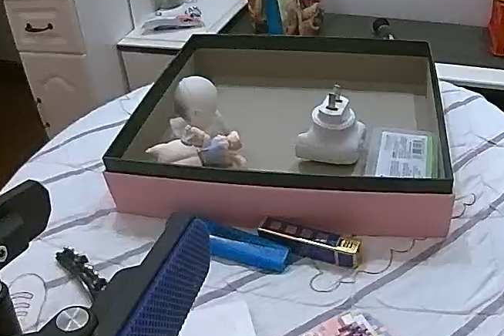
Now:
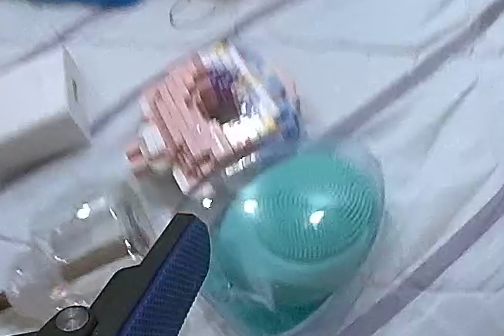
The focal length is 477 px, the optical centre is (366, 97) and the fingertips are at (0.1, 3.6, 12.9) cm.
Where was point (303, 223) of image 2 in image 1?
out of view
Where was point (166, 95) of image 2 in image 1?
out of view
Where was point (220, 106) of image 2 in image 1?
out of view
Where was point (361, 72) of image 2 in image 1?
[434, 327]
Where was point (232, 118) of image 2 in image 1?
out of view
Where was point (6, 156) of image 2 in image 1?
out of view
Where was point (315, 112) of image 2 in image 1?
out of view
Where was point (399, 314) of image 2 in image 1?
out of view
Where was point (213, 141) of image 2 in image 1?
out of view
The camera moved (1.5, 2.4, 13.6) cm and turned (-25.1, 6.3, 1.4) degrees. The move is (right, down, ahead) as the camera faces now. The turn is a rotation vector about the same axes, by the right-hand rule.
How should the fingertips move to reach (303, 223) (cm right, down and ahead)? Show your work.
In image 1: out of view, so can't triangulate
Depth ≈ 12.8 cm
Right of the camera ≈ -1.8 cm
Down from the camera ≈ 3.5 cm
Offset = (right, down, depth) - fingertips = (-1.8, 3.5, 12.8) - (0.1, 3.6, 12.9) = (-1.9, -0.1, -0.1) cm
Between the fingers? yes
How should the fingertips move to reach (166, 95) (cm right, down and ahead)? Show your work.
In image 1: out of view, so can't triangulate
Depth ≈ 15.4 cm
Right of the camera ≈ -6.9 cm
Down from the camera ≈ -0.1 cm
Offset = (right, down, depth) - fingertips = (-6.9, -0.1, 15.4) - (0.1, 3.6, 12.9) = (-7.0, -3.7, 2.5) cm
Between the fingers? no
